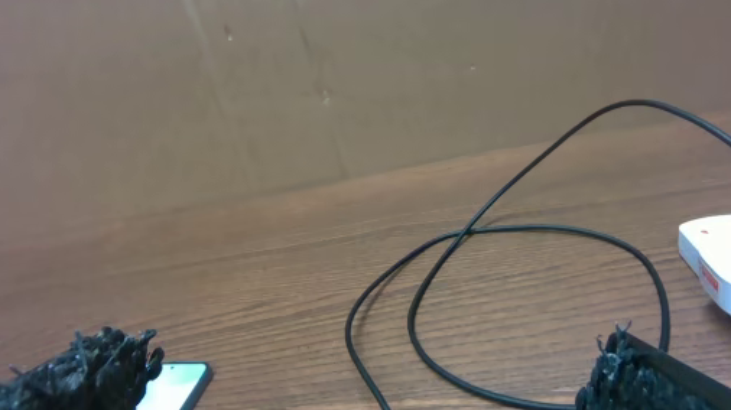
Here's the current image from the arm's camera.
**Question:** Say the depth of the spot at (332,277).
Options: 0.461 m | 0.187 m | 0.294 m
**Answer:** 0.461 m

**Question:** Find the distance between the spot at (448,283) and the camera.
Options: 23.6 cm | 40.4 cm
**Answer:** 40.4 cm

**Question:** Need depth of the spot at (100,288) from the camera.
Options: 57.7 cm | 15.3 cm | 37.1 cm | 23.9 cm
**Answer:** 57.7 cm

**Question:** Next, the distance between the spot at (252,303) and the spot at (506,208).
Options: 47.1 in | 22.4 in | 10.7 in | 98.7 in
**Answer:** 10.7 in

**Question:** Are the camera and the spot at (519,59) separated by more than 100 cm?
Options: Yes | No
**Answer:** No

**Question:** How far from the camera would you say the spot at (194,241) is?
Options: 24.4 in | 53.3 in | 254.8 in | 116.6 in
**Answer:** 24.4 in

